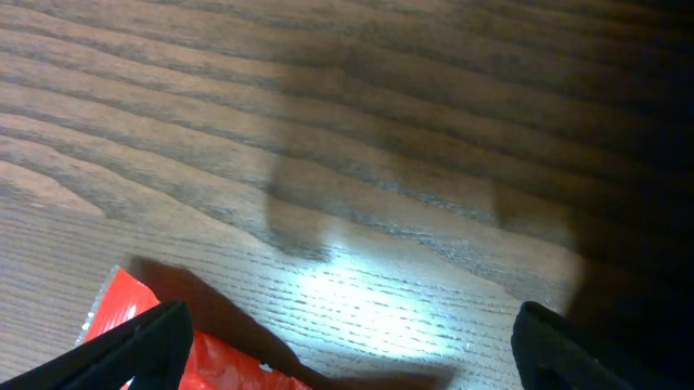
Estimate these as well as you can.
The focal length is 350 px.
| farther from lens, the point at (600, 229) or the point at (125, 367) | The point at (600, 229) |
| the point at (561, 42) distance from lens | 10.8 centimeters |
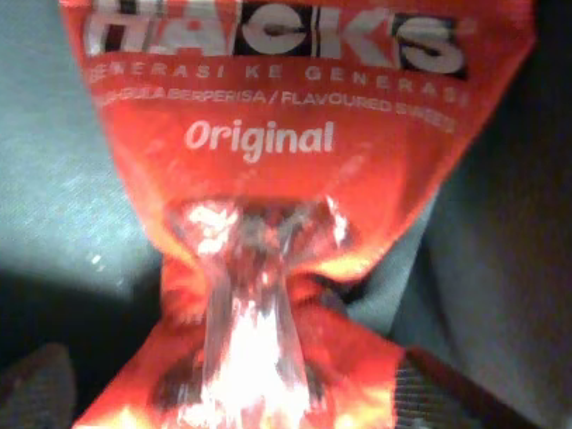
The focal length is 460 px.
| farther from lens, the point at (356, 14) or the point at (436, 386) | The point at (356, 14) |
| the point at (156, 56) distance from lens | 9.9 centimeters |
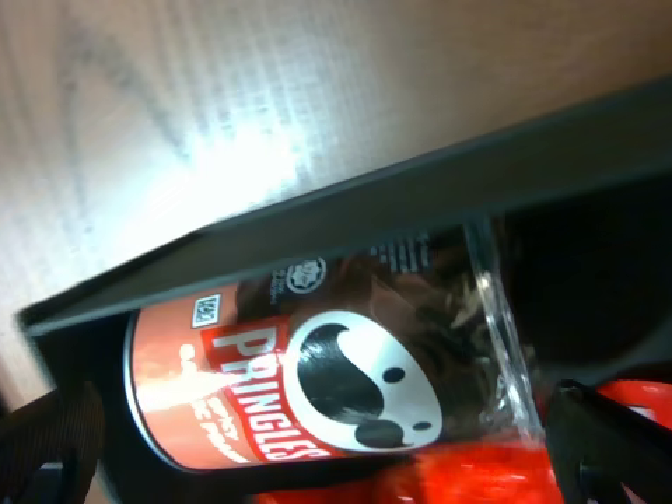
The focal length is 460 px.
| farther from lens, the point at (283, 422) or the point at (479, 205) | The point at (283, 422) |
| the point at (559, 427) distance from lens | 9.3 centimeters |
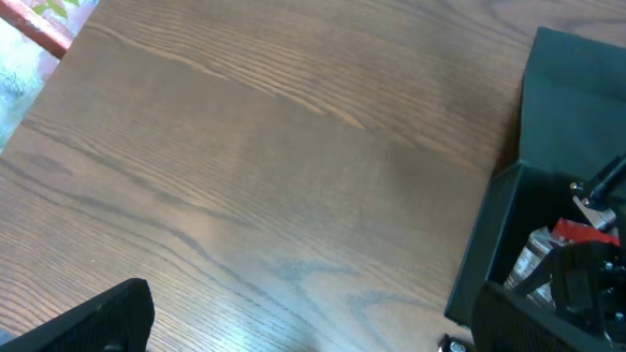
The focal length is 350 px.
| farther from lens, the point at (344, 322) or the point at (252, 47) | The point at (252, 47) |
| the point at (88, 150) distance from lens | 52.3 centimeters |
